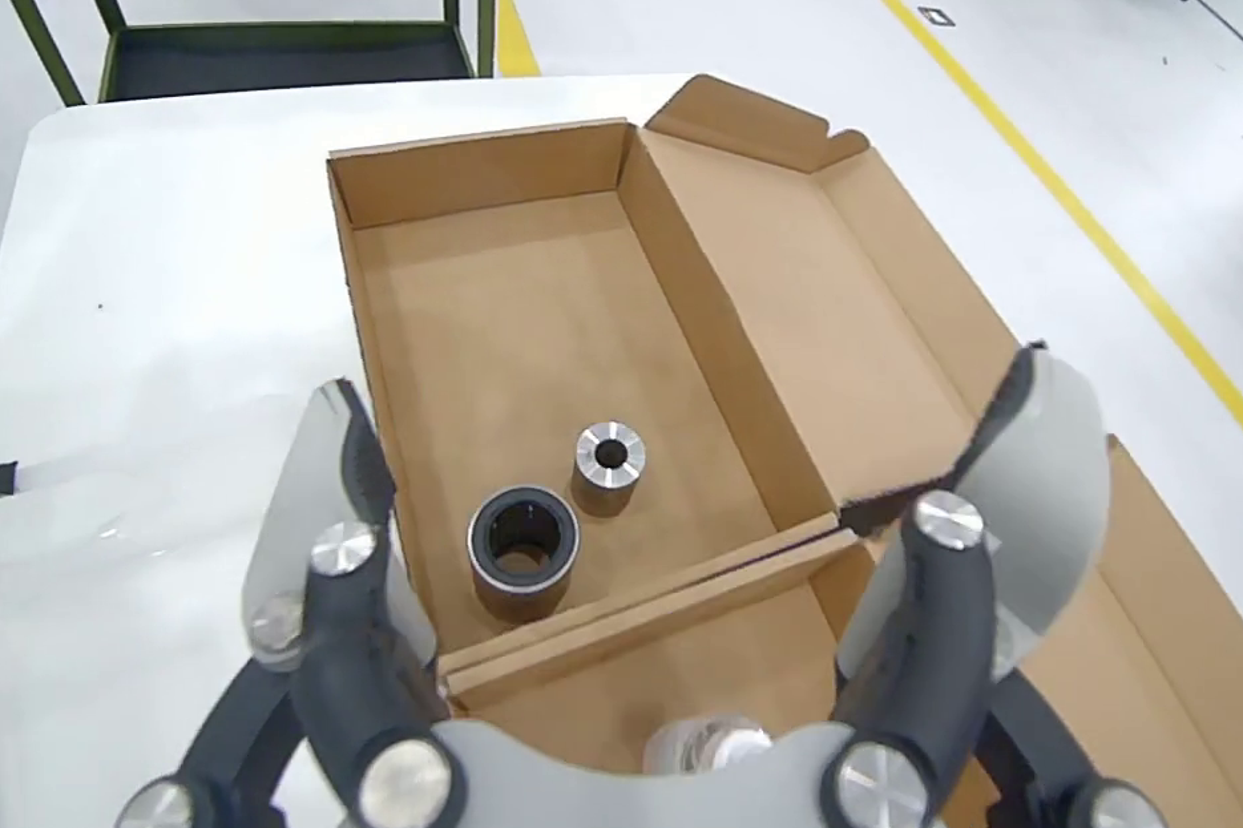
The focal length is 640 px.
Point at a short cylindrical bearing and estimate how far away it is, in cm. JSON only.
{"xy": [525, 538], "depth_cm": 32.0}
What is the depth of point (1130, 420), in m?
1.264
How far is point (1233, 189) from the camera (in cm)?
184.3
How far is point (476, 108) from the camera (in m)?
0.537
